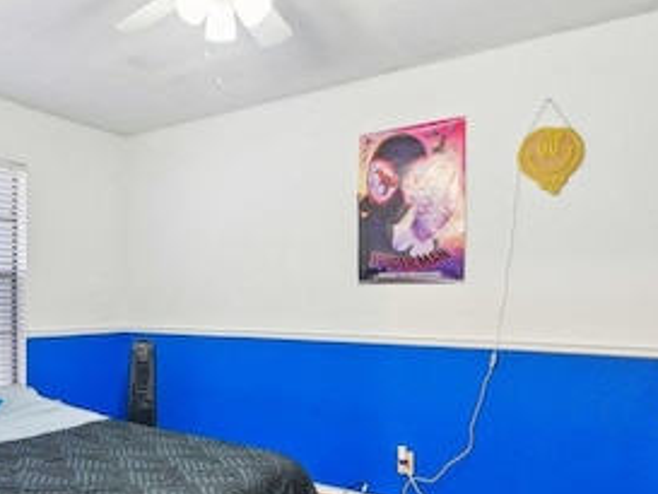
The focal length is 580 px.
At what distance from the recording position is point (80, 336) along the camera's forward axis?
13.1 feet

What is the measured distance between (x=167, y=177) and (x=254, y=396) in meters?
1.79

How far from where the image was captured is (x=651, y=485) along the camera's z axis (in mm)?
3026

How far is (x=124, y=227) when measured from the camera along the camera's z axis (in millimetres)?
4518

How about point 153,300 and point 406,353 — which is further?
point 153,300

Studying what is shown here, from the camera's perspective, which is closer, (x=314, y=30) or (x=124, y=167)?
(x=314, y=30)

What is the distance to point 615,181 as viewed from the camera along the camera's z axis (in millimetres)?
3220

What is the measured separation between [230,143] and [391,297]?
1590 mm

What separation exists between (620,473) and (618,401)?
34 centimetres

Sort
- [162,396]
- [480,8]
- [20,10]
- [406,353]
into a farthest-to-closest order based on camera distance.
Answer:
[162,396] → [406,353] → [480,8] → [20,10]

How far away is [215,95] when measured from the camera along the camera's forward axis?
12.5ft

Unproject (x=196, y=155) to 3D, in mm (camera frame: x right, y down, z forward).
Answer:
(-1016, -673, 4291)

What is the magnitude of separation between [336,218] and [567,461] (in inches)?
70.6

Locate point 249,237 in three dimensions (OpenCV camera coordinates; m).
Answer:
(-0.59, -0.06, 4.07)

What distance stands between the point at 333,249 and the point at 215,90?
1257 millimetres

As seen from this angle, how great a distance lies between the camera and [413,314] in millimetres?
3555

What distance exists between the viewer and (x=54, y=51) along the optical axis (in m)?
2.91

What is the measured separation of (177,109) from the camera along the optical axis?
4.03 m

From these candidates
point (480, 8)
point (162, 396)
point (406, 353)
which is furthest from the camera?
point (162, 396)

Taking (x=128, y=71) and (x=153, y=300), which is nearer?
(x=128, y=71)

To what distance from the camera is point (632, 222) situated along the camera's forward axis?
3.18 meters

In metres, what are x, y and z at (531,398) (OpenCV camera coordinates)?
(0.98, 0.80, 3.27)

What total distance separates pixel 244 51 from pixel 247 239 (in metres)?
1.34
